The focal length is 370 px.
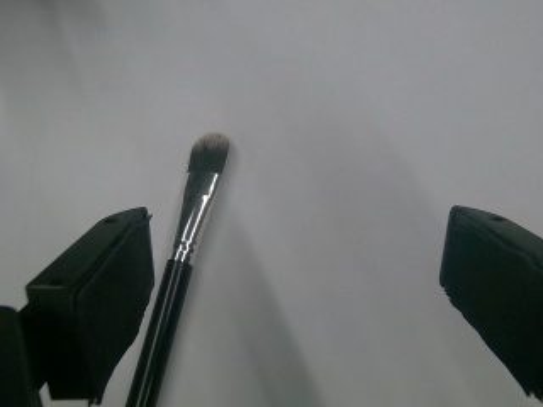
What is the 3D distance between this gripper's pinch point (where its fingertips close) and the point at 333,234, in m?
0.076

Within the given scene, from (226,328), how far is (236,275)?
2.4 cm

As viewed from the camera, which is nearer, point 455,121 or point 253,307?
point 253,307

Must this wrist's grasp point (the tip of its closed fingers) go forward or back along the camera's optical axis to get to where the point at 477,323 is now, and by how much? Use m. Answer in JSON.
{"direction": "back", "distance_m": 0.028}

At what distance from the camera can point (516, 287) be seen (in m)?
0.073

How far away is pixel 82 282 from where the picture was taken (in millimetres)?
63

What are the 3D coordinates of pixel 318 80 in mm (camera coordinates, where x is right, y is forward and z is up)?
(27, 214, 71)

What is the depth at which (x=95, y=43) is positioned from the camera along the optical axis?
0.686 feet

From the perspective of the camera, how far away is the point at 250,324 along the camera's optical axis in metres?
0.167

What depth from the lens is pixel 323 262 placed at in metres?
0.179

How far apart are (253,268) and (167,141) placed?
0.081 m

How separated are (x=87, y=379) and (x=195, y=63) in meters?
0.184

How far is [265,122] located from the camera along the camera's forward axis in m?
0.202

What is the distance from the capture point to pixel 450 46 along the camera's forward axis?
23.1 centimetres

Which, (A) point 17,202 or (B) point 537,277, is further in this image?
(A) point 17,202

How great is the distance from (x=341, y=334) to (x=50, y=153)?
169mm

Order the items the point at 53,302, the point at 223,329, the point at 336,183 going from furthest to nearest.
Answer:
the point at 336,183 > the point at 223,329 > the point at 53,302

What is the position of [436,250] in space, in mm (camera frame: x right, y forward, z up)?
(83, 186, -23)

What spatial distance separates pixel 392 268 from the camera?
181 mm

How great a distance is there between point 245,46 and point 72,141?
111mm

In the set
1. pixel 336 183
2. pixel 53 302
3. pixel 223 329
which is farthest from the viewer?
pixel 336 183

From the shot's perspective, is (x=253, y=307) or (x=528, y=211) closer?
(x=253, y=307)

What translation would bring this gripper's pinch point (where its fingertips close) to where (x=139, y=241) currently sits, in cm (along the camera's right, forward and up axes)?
(-3.7, -2.8, -0.2)

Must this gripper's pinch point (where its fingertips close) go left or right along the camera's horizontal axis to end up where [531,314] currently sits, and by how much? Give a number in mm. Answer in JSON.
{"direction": "right", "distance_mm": 43}

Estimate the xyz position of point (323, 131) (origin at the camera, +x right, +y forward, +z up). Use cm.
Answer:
(2.8, 20.3, 4.0)

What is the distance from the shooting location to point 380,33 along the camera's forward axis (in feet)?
0.753

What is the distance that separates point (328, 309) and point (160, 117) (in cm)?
13.1
